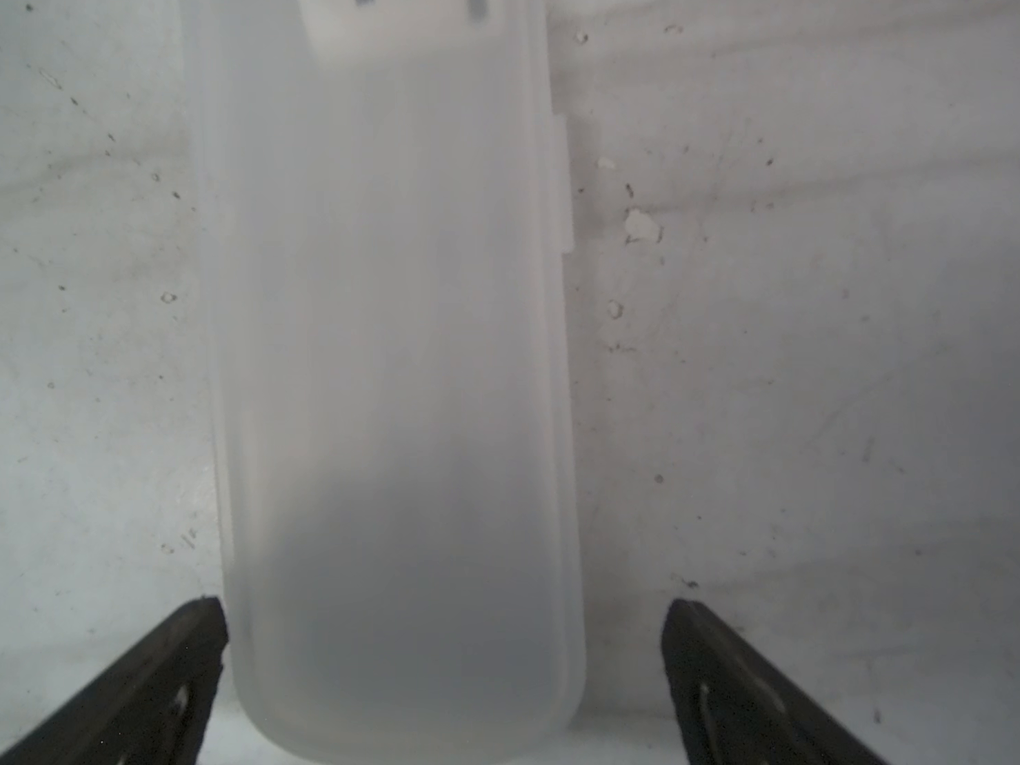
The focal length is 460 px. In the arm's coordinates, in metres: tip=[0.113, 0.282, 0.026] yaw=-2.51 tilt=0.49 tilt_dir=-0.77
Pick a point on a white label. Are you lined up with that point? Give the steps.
White label: at (385, 1)
Going straight down, the gripper lands at: (456, 593)
Offset right in the image ≈ -0.017 m
Offset up in the image ≈ 0.130 m
Image right, in the arm's axes = (cos(yaw), sin(yaw)) = (cos(-2.51), sin(-2.51)) = (-0.807, -0.590)
Image up, in the arm's axes = (-sin(yaw), cos(yaw)) = (0.590, -0.807)
Move = offset right · image right + offset up · image up = -0.017 · (-0.807, -0.590) + 0.130 · (0.590, -0.807) = (0.090, -0.095) m
New position = tip + move = (0.113, 0.282) + (0.090, -0.095) = (0.203, 0.187) m
Length of the move = √(0.090² + (-0.095)²) = 0.131 m
Lined up (within 0.02 m)? 0.131 ≥ 0.02, so no
